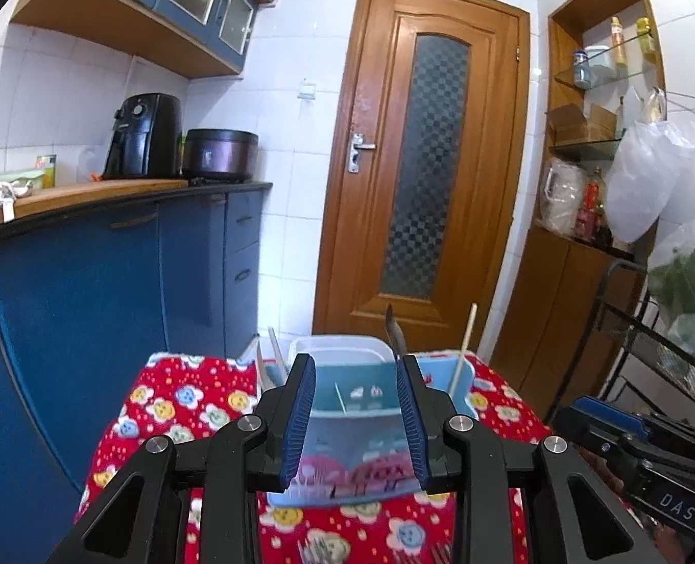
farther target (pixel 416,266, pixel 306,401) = pixel 416,266
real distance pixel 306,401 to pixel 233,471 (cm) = 4.6
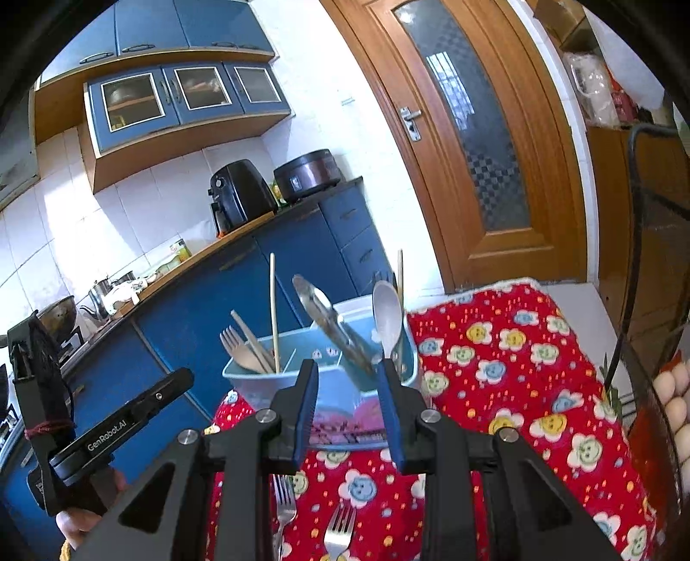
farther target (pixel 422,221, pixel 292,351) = pixel 422,221
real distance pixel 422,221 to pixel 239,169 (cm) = 94.7
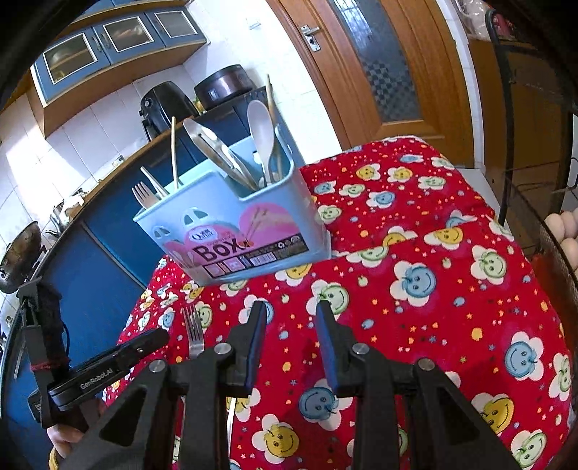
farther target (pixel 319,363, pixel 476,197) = pixel 476,197
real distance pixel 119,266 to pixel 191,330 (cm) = 50.2
